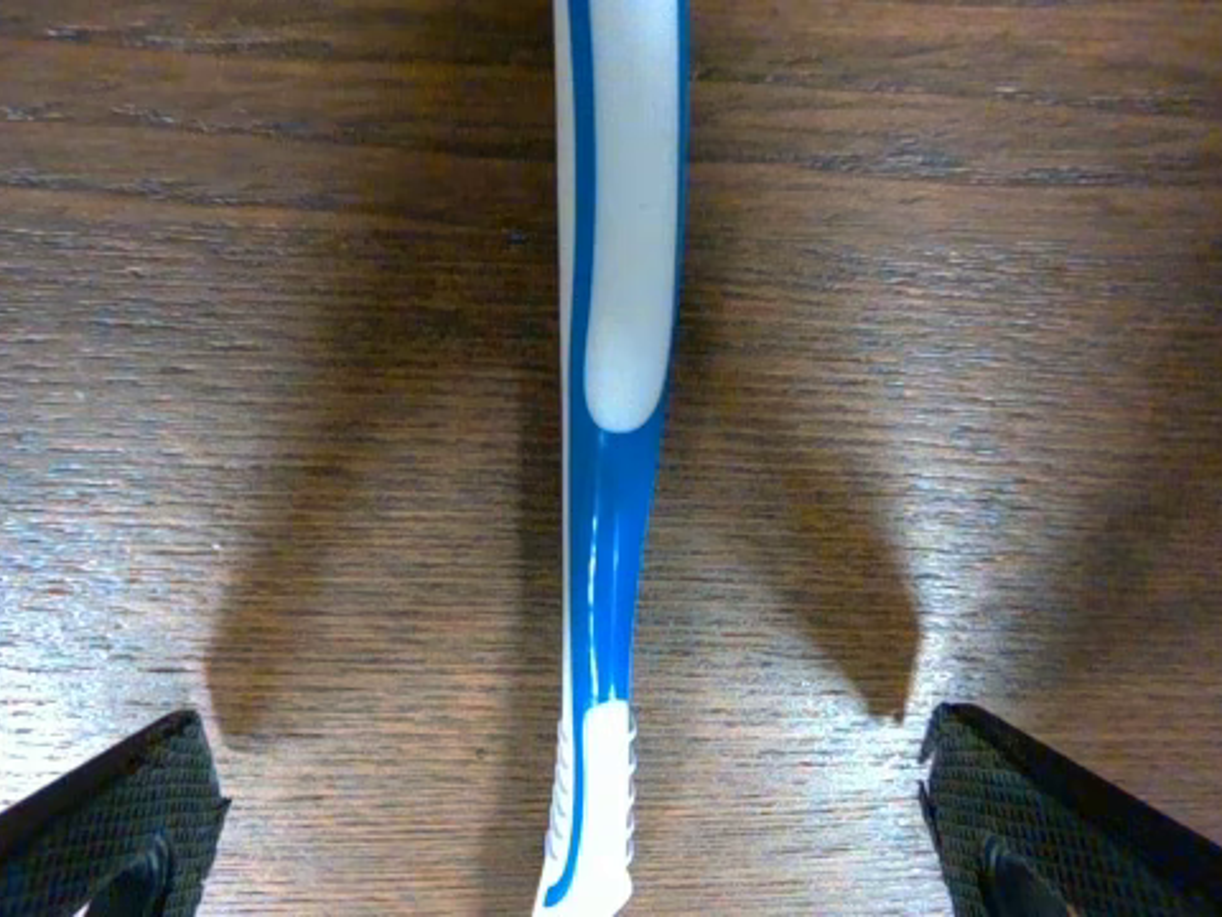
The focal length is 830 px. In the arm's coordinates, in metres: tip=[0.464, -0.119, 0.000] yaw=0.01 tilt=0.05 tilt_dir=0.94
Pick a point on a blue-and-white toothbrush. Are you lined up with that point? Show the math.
Blue-and-white toothbrush: pixel (619, 36)
Going straight down, the gripper lands at: (574, 753)
Error right in the image ≈ 0.003 m
Error up in the image ≈ 0.073 m
Image right, in the arm's axes = (cos(yaw), sin(yaw)) = (cos(0.01), sin(0.01)) = (1.000, 0.010)
Image up, in the arm's axes = (-sin(yaw), cos(yaw)) = (-0.010, 1.000)
Move = error right · image right + error up · image up = 0.003 · (1.000, 0.010) + 0.073 · (-0.010, 1.000) = (0.002, 0.073) m
Target = tip + move = (0.464, -0.119) + (0.002, 0.073) = (0.466, -0.046) m
Length of the move = √(0.002² + 0.073²) = 0.073 m
Lined up (within 0.02 m)? 0.073 ≥ 0.02, so no
